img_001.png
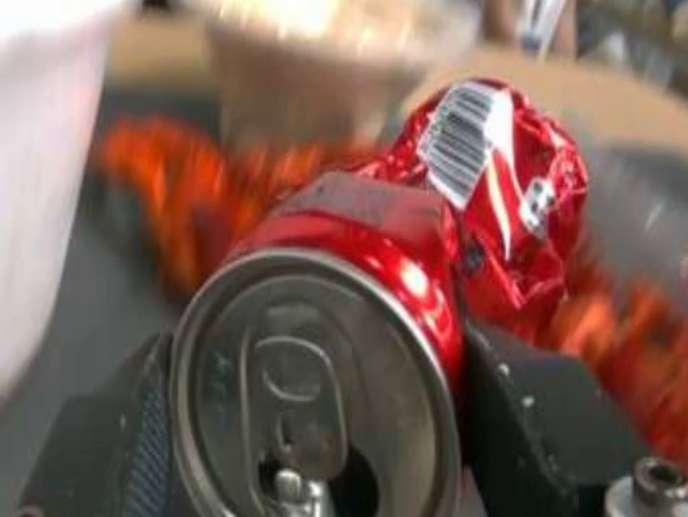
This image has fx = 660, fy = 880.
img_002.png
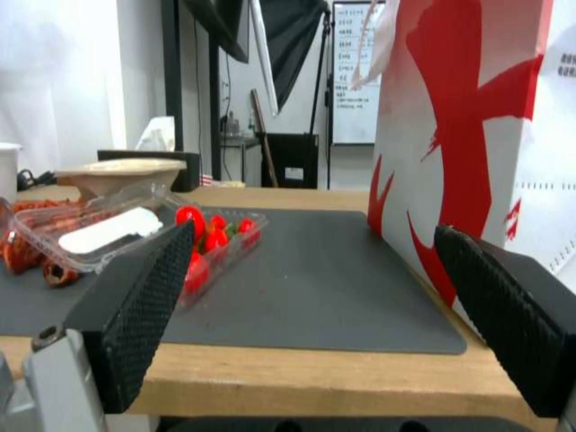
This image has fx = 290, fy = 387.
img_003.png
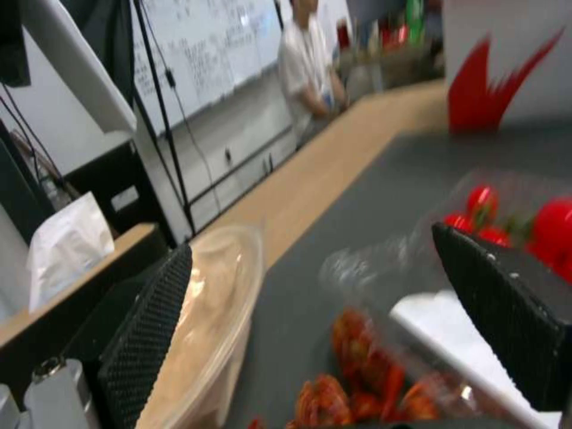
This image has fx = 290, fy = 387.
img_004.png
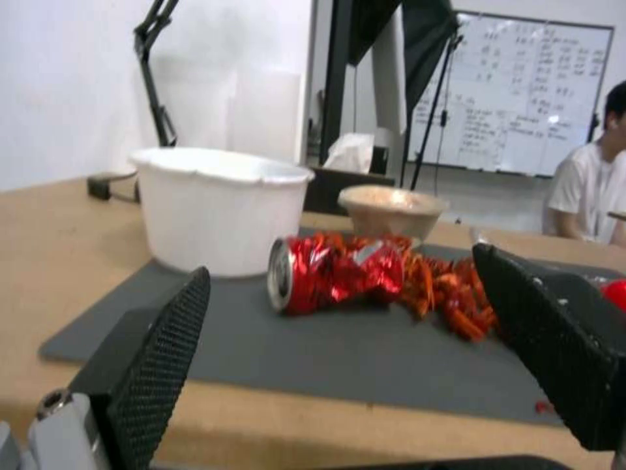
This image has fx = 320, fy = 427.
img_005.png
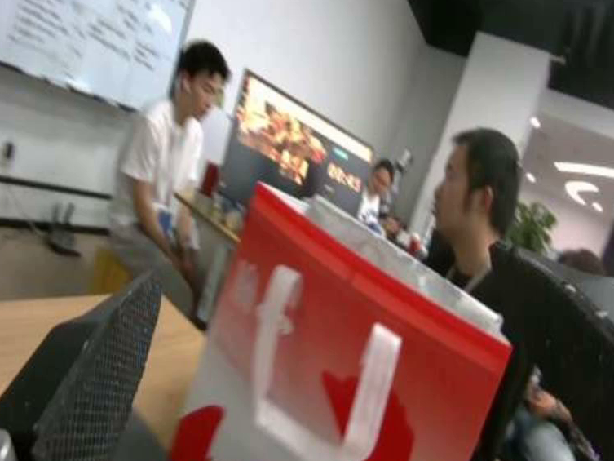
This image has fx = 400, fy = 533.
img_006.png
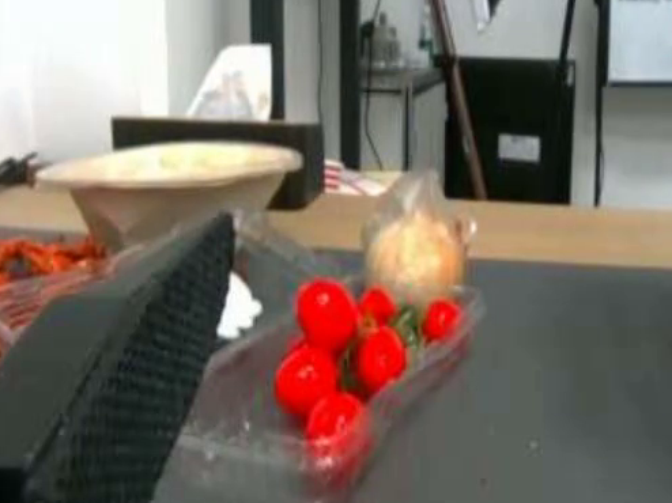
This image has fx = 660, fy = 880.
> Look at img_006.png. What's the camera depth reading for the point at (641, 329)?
45.3 cm
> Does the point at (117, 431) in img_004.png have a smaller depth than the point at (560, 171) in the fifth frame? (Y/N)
Y
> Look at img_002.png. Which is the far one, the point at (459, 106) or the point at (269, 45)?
the point at (269, 45)
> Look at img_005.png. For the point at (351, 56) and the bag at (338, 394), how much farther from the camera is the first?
413.6 cm
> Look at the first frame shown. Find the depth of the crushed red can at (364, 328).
11.1 cm
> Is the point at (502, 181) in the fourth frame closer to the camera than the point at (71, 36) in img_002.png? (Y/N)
N
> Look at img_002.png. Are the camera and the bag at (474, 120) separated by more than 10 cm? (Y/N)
Y
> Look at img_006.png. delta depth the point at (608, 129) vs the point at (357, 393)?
218.4 cm
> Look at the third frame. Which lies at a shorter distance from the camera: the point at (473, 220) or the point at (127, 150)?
the point at (473, 220)
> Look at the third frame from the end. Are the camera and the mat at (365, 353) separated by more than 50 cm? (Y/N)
N
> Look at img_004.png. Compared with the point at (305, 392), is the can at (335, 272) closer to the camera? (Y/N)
N
